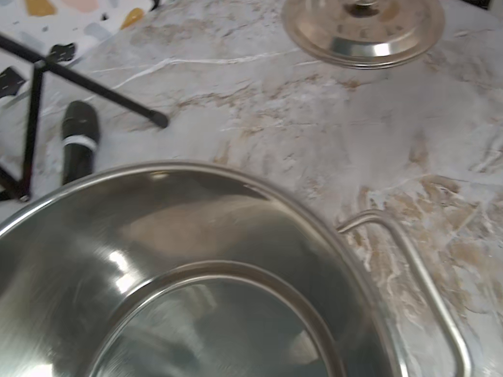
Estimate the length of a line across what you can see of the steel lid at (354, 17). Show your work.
Real size ≈ 26.5 cm
Opposite edges: (282, 17), (443, 17)
Size in the image = 443 - 282 = 161 px
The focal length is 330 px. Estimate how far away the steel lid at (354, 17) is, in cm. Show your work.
Depth = focal length × real size / size in the image = 330 × 26.5 / 161 = 54.3 cm
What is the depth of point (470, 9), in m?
0.553
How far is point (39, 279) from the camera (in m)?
0.232
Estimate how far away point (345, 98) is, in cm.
46.8
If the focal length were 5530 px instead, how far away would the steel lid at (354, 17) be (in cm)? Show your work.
Depth = focal length × real size / size in the image = 5530 × 26.5 / 161 = 910.2 cm
